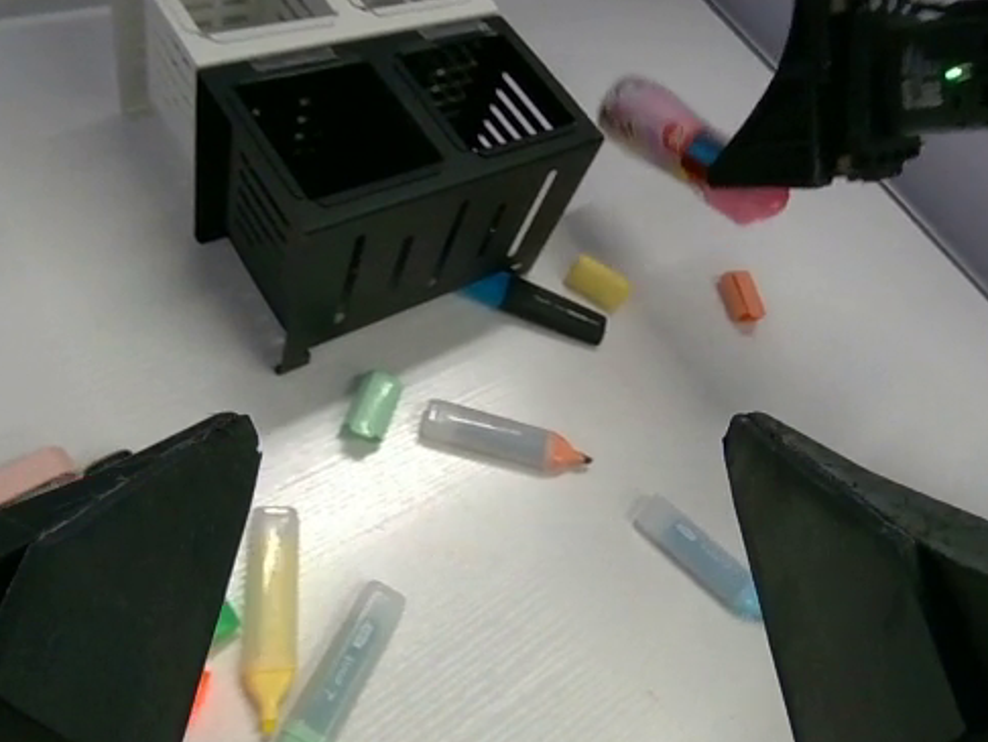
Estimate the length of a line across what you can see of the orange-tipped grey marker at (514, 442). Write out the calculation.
Actual span ≈ 10.3 cm
Edge pixels: (424, 419), (591, 463)
Span in pixels = √((591 − 424)² + (463 − 419)²) = 173 px
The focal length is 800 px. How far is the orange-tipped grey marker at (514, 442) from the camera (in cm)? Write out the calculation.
Distance = focal length × actual span / span in pixels = 800 × 10.3 / 173 = 47.6 cm
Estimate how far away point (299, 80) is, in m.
0.397
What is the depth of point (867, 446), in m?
0.572
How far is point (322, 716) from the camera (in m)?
0.354
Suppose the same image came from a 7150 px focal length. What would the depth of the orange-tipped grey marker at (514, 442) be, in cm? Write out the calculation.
Distance = focal length × actual span / span in pixels = 7150 × 10.3 / 173 = 425.7 cm
